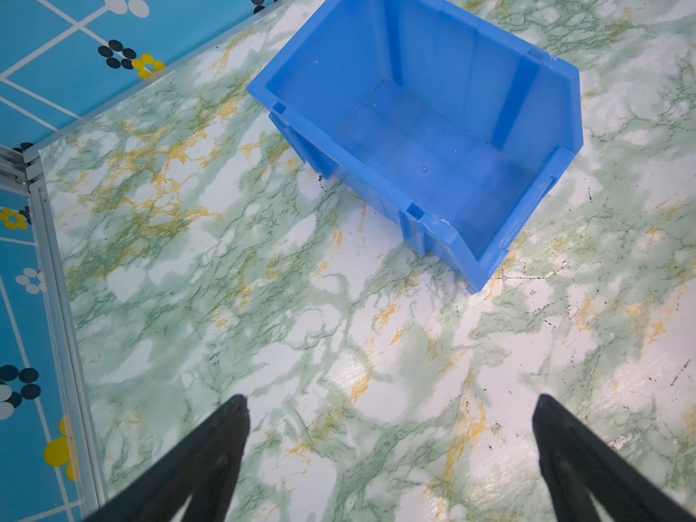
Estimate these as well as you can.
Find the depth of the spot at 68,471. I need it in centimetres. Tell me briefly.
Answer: 38.1 cm.
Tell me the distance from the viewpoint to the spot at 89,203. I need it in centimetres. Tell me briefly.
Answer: Close to 40.7 cm.
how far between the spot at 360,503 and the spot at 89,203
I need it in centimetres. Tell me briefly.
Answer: Straight line: 44.7 cm.
